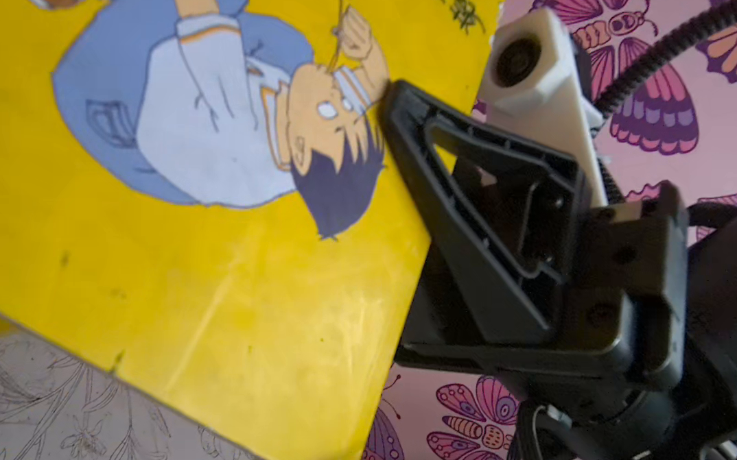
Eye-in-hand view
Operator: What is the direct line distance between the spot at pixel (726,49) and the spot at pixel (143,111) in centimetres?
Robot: 71.8 cm.
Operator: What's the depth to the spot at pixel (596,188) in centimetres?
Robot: 19.0 cm.
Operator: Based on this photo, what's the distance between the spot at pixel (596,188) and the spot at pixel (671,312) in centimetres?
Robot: 5.3 cm.
